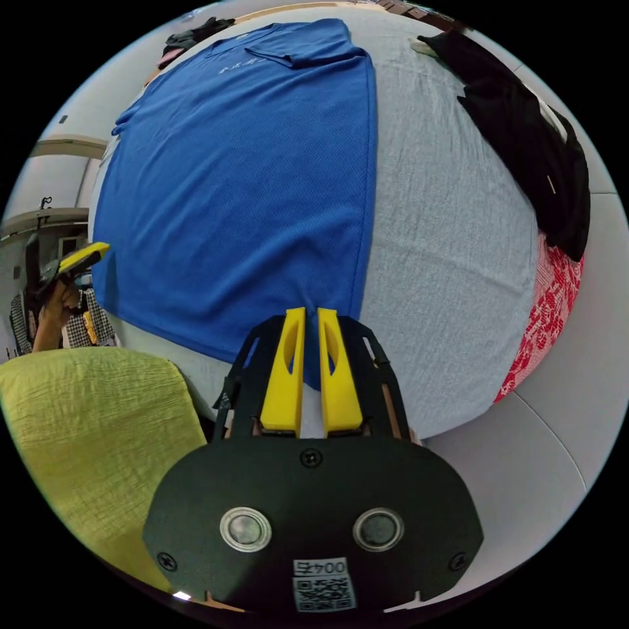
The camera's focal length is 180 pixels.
Prompt: For this image, determine the depth of the spot at 321,264. Answer in centimeters.
Response: 16.9

Prompt: Find the distance between the spot at 393,310 and the camera. Answer in centimeters.
Response: 17.3

Prompt: Please determine how far apart the spot at 324,277 and the spot at 388,272 are. Answer in centimeters.
Response: 6.3

Prompt: What distance separates the spot at 457,382 from the camera (centimeters)?
Response: 18.1

